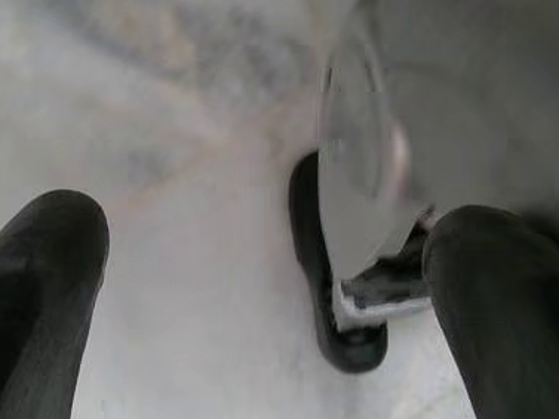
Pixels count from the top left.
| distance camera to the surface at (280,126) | 0.541 m |
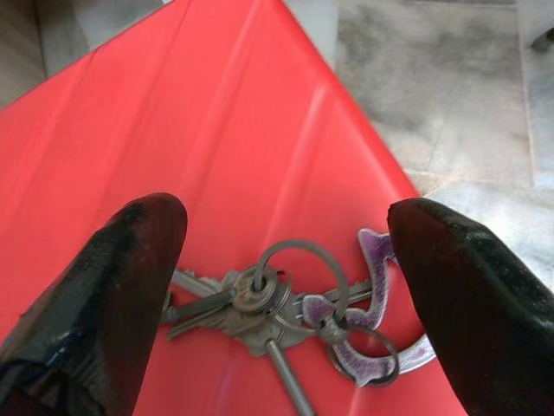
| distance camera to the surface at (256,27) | 0.182 m |
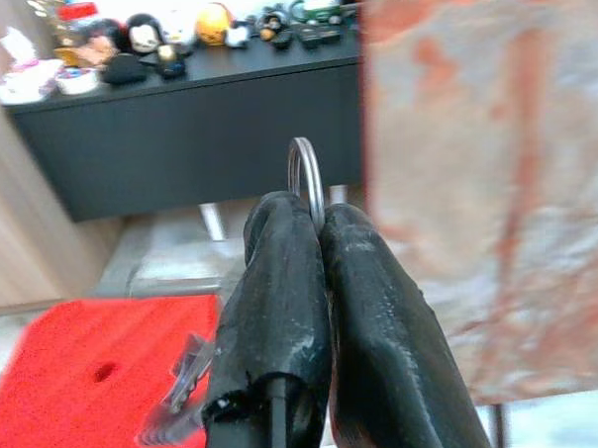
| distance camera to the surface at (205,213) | 1.264 m |
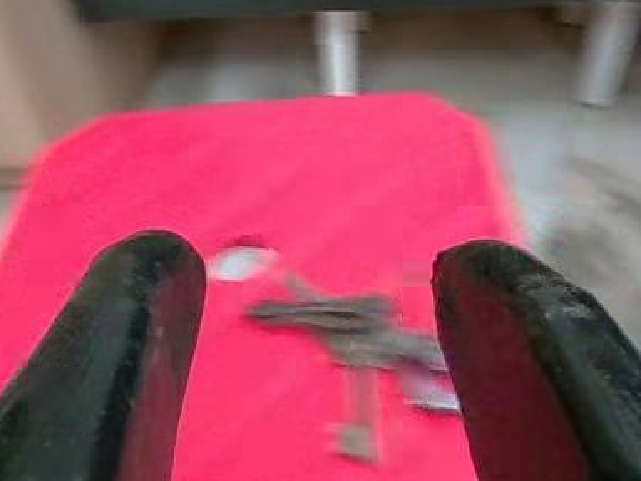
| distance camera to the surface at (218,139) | 0.398 m |
